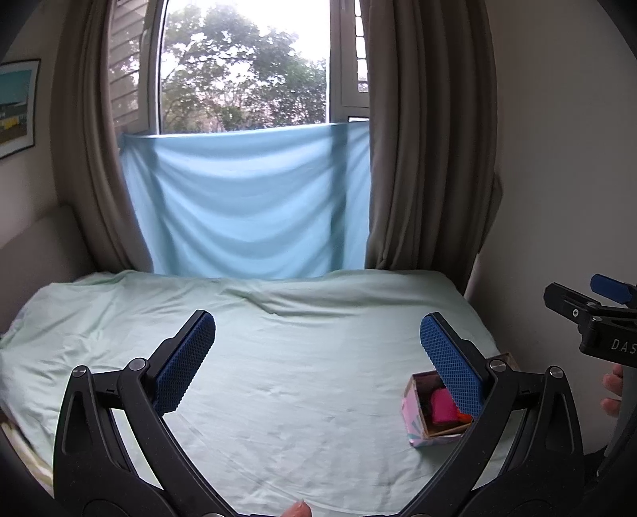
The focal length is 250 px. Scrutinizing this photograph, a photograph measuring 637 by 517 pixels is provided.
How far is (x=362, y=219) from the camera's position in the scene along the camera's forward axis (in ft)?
3.46

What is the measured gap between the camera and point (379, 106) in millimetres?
728

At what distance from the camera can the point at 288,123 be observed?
1.01 metres

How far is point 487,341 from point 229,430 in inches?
31.51

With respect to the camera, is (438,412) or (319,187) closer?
(438,412)

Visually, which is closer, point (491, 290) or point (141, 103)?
point (491, 290)

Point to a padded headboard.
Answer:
(36,246)

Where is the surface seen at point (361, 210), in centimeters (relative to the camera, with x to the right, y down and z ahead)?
(19.3, -16.4, 104.6)

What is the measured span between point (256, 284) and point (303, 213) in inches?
14.85

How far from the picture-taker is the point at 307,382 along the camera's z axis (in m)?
0.57

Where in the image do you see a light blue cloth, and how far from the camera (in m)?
[247,199], 1.022 m

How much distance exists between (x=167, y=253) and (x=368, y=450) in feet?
4.02

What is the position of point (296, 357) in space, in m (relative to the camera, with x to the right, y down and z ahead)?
(-0.061, 0.315, 0.651)

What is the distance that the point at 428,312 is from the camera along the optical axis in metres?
0.79

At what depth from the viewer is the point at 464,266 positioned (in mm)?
951

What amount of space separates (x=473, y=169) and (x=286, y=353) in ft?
3.12

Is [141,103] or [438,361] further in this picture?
[141,103]

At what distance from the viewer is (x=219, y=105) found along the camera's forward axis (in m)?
0.97

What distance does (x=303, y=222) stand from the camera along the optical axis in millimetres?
1088
